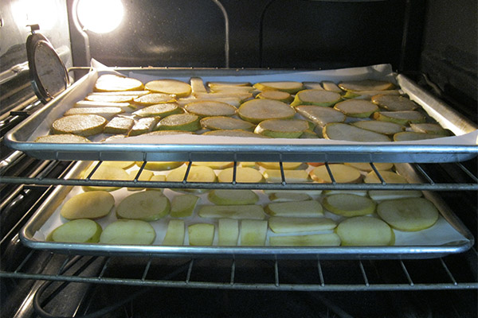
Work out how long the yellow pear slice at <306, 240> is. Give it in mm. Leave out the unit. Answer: 73
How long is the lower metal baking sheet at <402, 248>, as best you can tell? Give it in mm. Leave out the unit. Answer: 454
